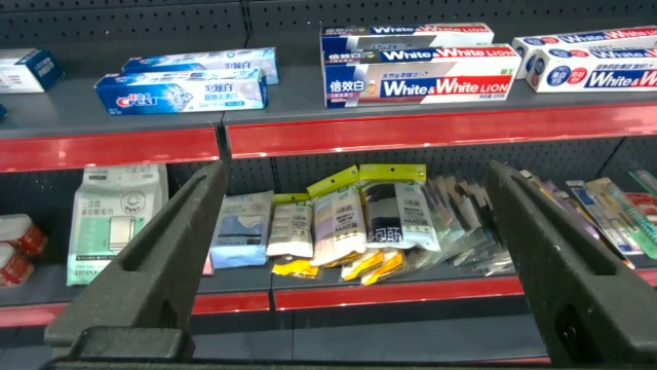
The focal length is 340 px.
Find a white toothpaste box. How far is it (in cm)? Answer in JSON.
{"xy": [573, 70], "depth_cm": 41.5}
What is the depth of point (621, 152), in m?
0.899
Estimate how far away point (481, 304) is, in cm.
107.2
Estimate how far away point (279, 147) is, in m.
0.408
